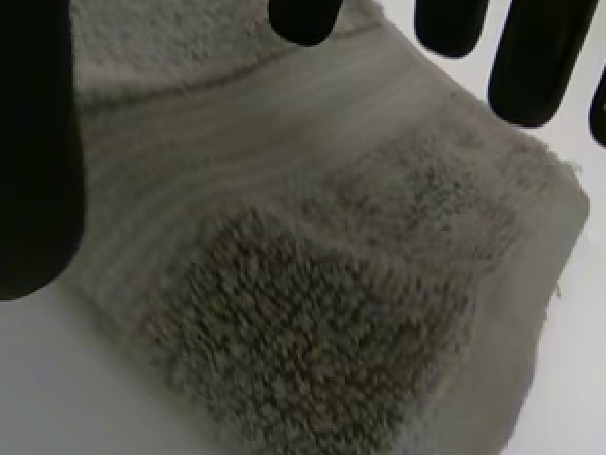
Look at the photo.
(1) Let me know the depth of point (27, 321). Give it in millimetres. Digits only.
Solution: 162
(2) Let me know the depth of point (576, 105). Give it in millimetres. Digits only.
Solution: 397
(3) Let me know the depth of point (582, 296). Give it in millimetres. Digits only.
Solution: 274
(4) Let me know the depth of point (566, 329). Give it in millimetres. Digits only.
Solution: 257
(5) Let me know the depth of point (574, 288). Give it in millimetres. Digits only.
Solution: 274
